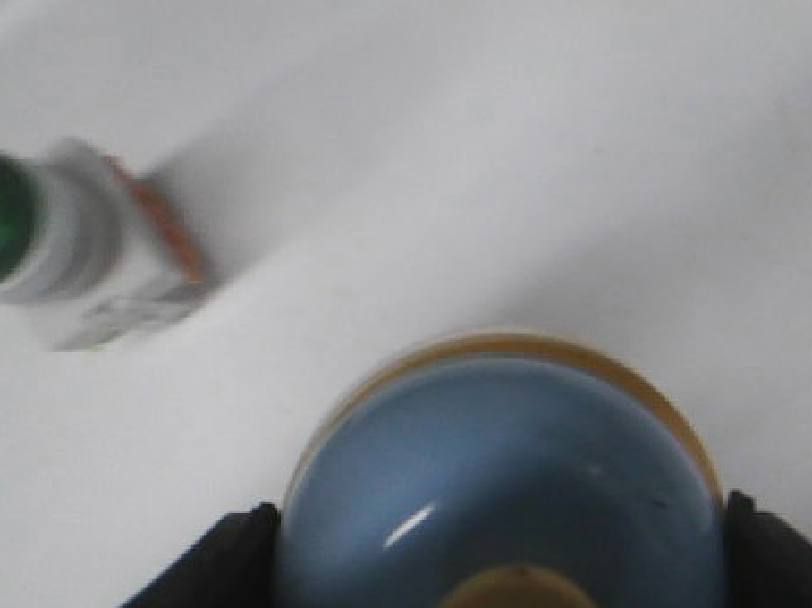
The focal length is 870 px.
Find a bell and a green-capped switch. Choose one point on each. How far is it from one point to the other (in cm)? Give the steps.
Bell: at (501, 571), depth ≈ 9.1 cm
Green-capped switch: at (31, 249), depth ≈ 16.0 cm
Offset in the image plane ≈ 9.5 cm
Depth offset = 16.0 − 9.1 = 6.9 cm
Straight-line distance = √(offset in the image plane² + depth offset²) = √(9.5² + 6.9²) = 11.7 cm
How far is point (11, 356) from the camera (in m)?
0.24
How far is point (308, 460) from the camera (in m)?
0.11
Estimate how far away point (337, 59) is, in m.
0.24
